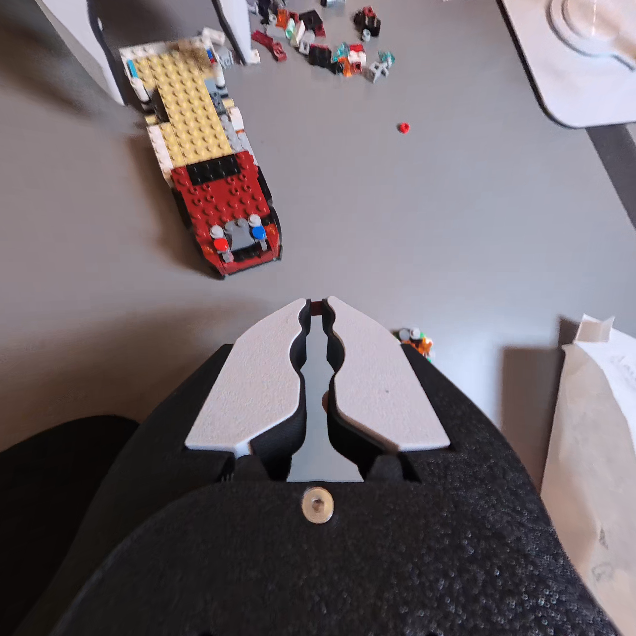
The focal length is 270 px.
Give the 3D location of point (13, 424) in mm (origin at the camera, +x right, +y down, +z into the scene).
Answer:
(-181, 63, 158)

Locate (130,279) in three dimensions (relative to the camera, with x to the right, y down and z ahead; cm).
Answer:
(-12.8, -2.6, 18.1)

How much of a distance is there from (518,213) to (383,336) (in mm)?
218

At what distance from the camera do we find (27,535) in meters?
0.133

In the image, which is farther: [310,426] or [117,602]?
[310,426]

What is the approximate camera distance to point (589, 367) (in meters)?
0.168

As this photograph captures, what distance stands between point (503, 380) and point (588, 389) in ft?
0.147

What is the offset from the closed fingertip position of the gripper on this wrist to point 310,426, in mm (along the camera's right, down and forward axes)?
(-4, 81, 34)

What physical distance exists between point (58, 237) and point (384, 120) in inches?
10.40

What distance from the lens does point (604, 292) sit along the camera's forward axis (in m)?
0.224

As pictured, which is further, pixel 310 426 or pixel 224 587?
pixel 310 426

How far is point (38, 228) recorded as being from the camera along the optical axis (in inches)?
7.09

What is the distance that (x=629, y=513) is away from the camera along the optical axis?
0.144 meters

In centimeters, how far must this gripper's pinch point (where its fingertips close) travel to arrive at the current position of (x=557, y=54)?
36.4

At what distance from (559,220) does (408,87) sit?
0.177 metres

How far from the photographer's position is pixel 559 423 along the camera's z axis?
18.8 cm

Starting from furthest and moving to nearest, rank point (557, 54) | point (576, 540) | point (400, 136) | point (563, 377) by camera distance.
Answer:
point (557, 54), point (400, 136), point (563, 377), point (576, 540)

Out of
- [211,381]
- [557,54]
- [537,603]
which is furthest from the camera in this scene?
[557,54]

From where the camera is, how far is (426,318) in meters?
0.202

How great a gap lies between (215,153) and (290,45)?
14.1 centimetres

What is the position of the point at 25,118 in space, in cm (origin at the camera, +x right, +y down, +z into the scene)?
(-21.1, -14.4, 19.2)

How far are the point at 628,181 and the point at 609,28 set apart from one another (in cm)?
16.1

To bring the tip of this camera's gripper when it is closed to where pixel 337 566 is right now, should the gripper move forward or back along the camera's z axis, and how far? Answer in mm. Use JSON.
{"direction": "back", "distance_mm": 102}

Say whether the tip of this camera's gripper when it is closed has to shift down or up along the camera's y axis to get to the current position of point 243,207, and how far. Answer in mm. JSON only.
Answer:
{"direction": "up", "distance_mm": 64}

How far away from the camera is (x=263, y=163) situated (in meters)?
0.209

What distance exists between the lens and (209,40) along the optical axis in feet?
0.657
